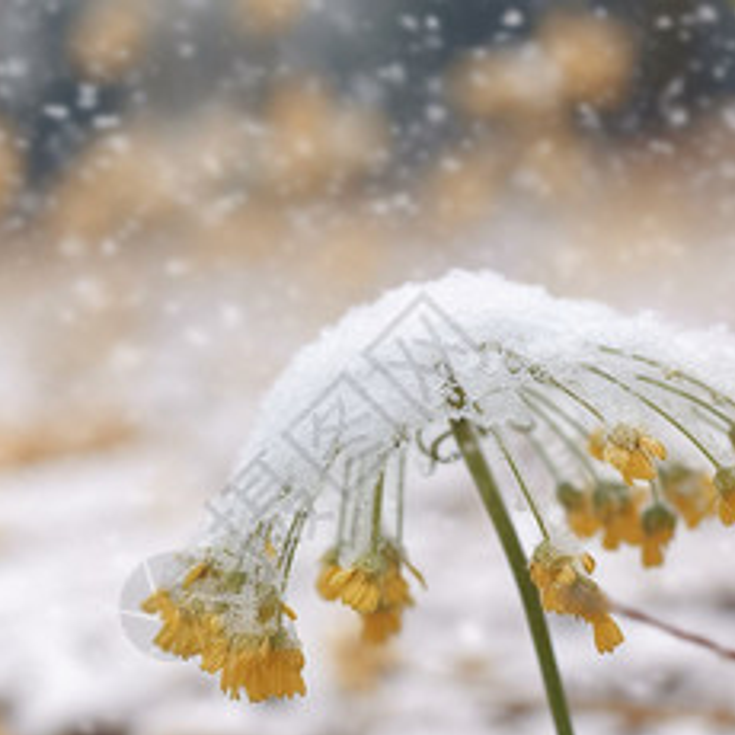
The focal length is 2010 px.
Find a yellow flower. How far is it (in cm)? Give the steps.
Location: (573, 592)
Edges: (538, 548), (618, 643)
Apparent size = √((618 − 538)² + (643 − 548)²) = 124 px
Real size ≈ 1.4 cm
Depth = focal length × real size ÷ apparent size = 2010 × 1.4 ÷ 124 = 22.7 cm
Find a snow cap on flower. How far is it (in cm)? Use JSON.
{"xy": [522, 407], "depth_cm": 23.6}
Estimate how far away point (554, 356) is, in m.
0.232
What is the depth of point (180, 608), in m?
0.231
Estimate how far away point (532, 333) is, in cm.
23.7
